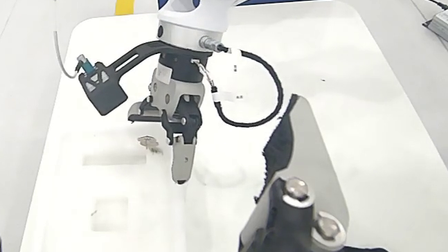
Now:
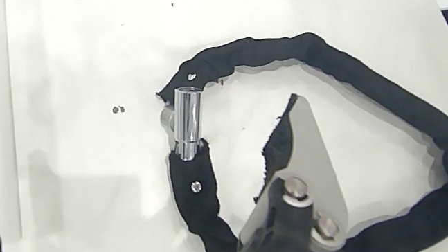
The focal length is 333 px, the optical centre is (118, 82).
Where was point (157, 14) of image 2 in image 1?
hidden
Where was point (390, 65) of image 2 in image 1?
out of view
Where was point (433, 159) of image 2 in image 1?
out of view
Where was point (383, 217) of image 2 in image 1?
out of view
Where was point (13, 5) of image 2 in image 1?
[180, 194]
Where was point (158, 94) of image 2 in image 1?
out of view
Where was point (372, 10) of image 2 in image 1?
[430, 234]
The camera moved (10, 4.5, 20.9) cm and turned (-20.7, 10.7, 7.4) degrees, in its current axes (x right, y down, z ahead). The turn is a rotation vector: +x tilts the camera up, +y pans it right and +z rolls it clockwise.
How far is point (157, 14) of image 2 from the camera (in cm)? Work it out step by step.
In image 1: hidden, so can't triangulate
Estimated depth ≈ 28.9 cm
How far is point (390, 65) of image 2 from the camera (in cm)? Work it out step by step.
In image 1: out of view, so can't triangulate
Estimated depth ≈ 26.0 cm
